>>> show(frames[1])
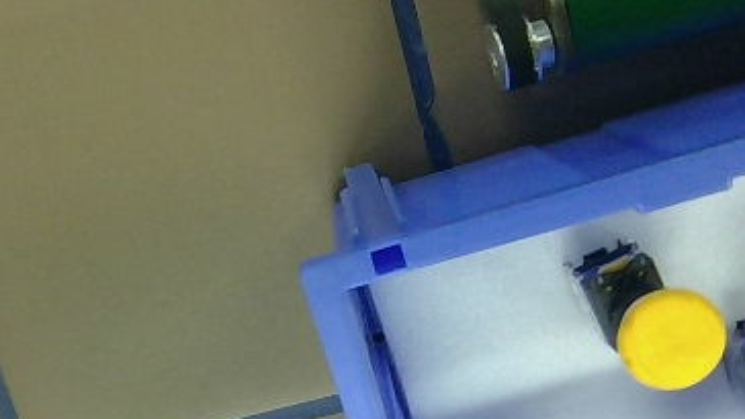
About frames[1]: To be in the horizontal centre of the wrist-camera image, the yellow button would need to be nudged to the left.
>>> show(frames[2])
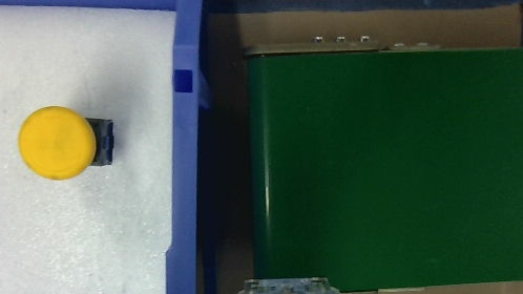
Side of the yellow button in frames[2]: left.
